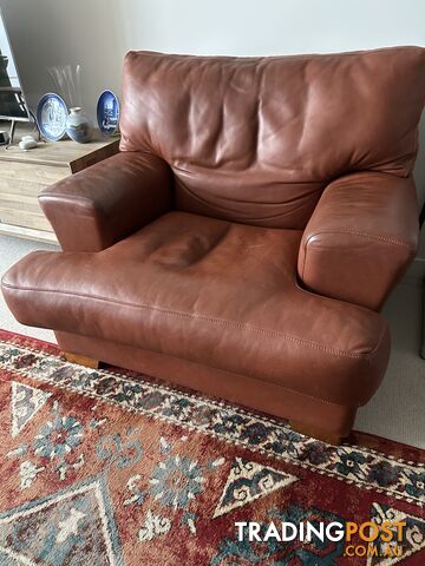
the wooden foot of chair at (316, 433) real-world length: 13 cm
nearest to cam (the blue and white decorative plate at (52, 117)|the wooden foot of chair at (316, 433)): the wooden foot of chair
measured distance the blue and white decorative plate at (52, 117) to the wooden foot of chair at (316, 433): 145 cm
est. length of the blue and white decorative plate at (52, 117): 18 cm
